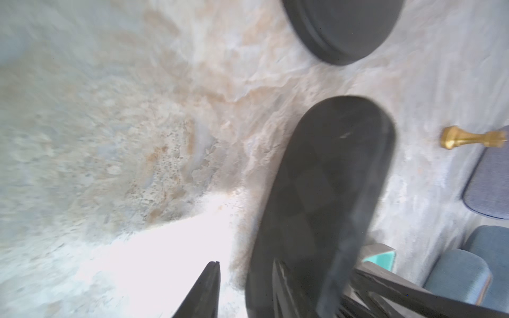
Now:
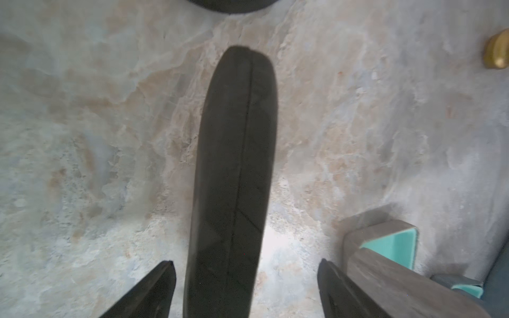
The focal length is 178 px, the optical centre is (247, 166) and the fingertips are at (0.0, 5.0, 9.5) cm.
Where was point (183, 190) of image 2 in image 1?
[254, 189]
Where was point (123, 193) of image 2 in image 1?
[208, 181]
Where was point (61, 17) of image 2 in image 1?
[211, 18]
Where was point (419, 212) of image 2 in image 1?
[392, 240]
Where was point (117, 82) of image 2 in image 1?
[235, 84]
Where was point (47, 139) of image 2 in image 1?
[163, 115]
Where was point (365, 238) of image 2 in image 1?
[365, 254]
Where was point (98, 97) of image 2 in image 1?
[217, 92]
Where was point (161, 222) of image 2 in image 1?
[229, 215]
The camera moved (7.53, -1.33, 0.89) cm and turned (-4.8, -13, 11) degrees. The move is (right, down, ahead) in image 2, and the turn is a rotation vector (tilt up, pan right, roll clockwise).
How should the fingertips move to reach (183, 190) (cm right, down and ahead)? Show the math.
Match in image 1: (254, 189)
Lens distortion: small
Corrected for the turn = (254, 189) rotated by (4.8, 13, -11) degrees = (298, 169)
Disparity in x = 298 − 183 = 115 px
Pixels from centre = 298 − 247 = 51 px
Depth = (focal length × move right − pixels from centre × move ahead) / disparity = (178 × 7.53 − 51 × 0.89) / 115 = (1340.34 − 45.39) / 115 = 1294.95 / 115 = 11.3 cm
Right of the camera = (x − centre x) × depth / focal length = (183 − 247) × 11.3 / 178 = -4.1 cm
Down from the camera = (y − centre y) × depth / focal length = (190 − 166) × 11.3 / 178 = 1.5 cm
From the fingertips = (right, down, depth) − fingertips = (-4.1, 1.5, 11.3) − (0.0, 5.0, 9.5) = (-4.1, -3.5, 1.8) cm
If I closed now, would that point be between the fingertips? no
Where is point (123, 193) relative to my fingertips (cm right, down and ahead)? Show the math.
Match in image 1: (208, 181)
Lens distortion: small
Corrected for the turn = (208, 181) rotated by (4.8, 13, -11) degrees = (251, 169)
Disparity in x = 251 − 123 = 128 px
Pixels from centre = 251 − 247 = 4 px
Depth = (focal length × move right − pixels from centre × move ahead) / disparity = (178 × 7.53 − 4 × 0.89) / 128 = (1340.34 − 3.56) / 128 = 1336.78 / 128 = 10.4 cm
Right of the camera = (x − centre x) × depth / focal length = (123 − 247) × 10.4 / 178 = -7.2 cm
Down from the camera = (y − centre y) × depth / focal length = (193 − 166) × 10.4 / 178 = 1.6 cm
From the fingertips = (right, down, depth) − fingertips = (-7.2, 1.6, 10.4) − (0.0, 5.0, 9.5) = (-7.2, -3.4, 0.9) cm
If I closed now, would that point be between the fingertips? no
